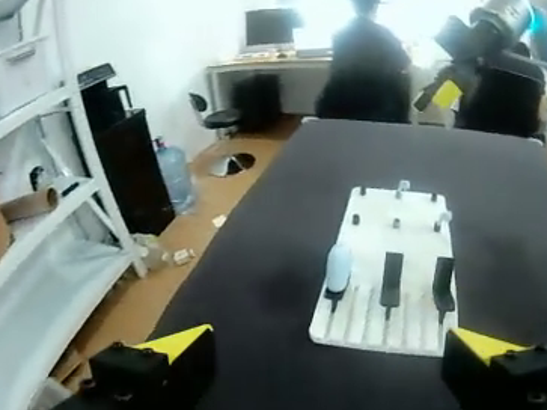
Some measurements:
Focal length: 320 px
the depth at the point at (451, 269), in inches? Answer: 12 in
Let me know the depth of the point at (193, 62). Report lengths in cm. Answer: 230 cm
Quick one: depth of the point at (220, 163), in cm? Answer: 245 cm
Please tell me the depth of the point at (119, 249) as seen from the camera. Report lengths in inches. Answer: 58 in
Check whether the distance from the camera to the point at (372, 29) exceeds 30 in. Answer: yes
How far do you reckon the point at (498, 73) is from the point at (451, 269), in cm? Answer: 133 cm
